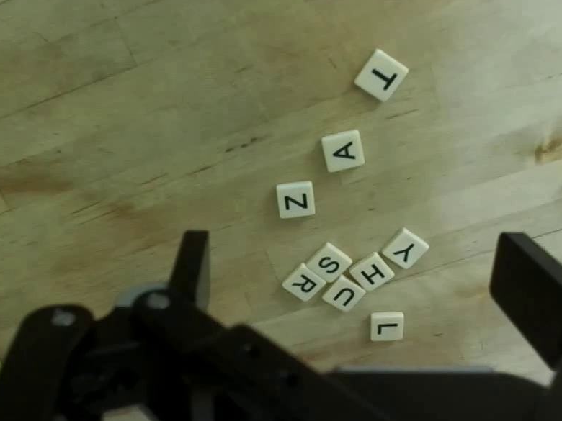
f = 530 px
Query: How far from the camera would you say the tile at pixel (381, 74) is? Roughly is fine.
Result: Looks like 25 centimetres.
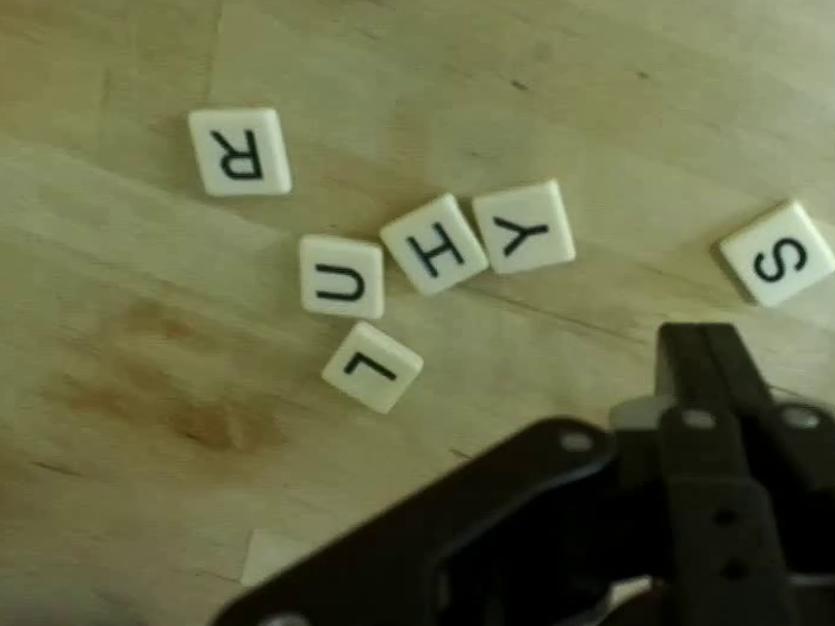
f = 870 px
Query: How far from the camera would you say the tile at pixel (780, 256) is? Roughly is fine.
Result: Looks like 19 centimetres.
